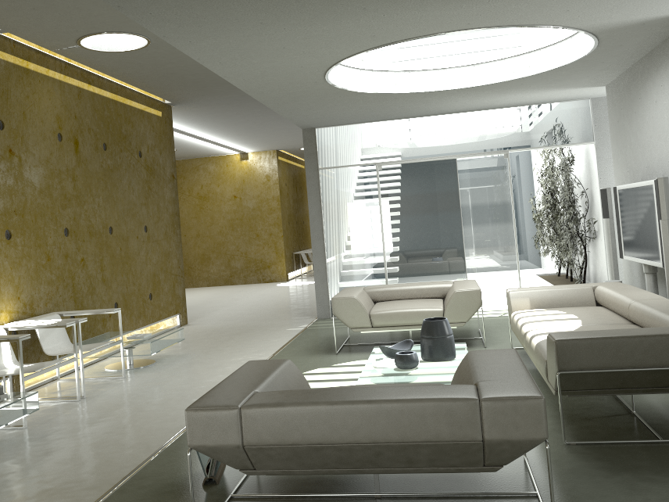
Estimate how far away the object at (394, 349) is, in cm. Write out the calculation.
Edge pixels: (381, 351), (413, 343)
True size ≈ 26.4 cm
Apparent size = √((413 − 381)² + (351 − 343)²) = 33 px
Focal length ≈ 690 px
Depth = focal length × true size ÷ apparent size = 690 × 26.4 ÷ 33 = 552.0 cm
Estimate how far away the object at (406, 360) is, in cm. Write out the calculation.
Edge pixels: (394, 360), (419, 360)
True size ≈ 18.1 cm
Apparent size = 419 − 394 = 25 px
Depth = focal length × true size ÷ apparent size = 690 × 18.1 ÷ 25 = 499.6 cm
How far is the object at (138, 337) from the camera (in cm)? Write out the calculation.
Edge pixels: (125, 337), (151, 336)
True size ≈ 26.7 cm
Apparent size = √((151 − 125)² + (337 − 336)²) = 26 px
Depth = focal length × true size ÷ apparent size = 690 × 26.7 ÷ 26 = 708.6 cm
